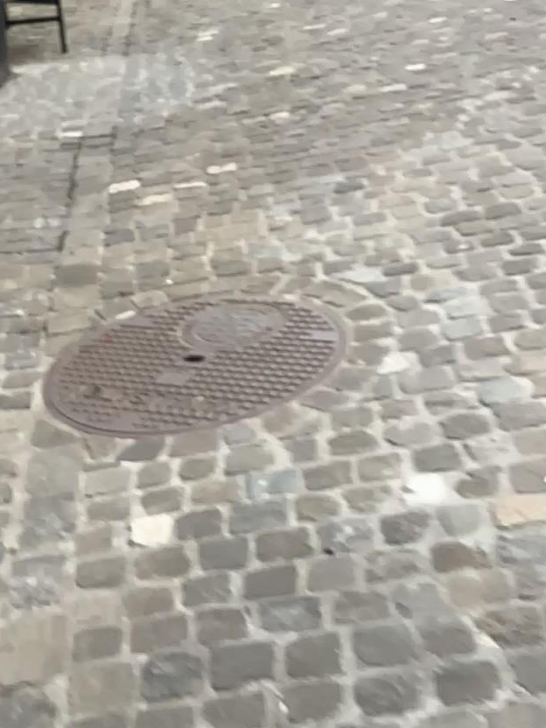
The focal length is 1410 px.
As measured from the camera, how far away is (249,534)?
8.34 ft

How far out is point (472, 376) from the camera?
2.91m

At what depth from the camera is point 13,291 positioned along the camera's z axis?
3788mm

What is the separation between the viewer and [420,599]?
2279mm

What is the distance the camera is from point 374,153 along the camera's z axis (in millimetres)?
4372

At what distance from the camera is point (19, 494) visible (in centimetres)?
278

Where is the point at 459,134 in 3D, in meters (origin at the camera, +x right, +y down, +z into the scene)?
(0.58, -0.71, 4.38)

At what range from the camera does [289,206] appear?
4.09 metres

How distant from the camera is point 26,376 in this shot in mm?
3294

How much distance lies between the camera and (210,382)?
123 inches

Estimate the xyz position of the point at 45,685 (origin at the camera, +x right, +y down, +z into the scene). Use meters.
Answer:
(-0.35, 0.50, 2.24)

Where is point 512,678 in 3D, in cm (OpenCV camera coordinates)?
(33, 44, 208)
